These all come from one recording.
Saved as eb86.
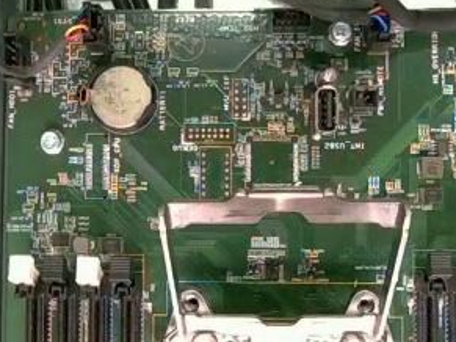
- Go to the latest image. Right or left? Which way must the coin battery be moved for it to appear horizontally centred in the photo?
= right
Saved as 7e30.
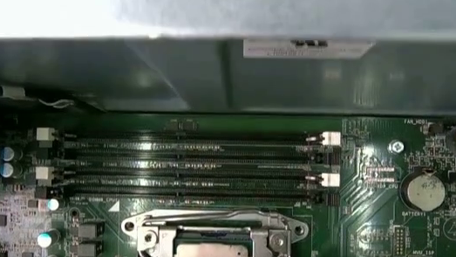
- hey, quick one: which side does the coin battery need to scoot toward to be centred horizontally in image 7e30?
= left
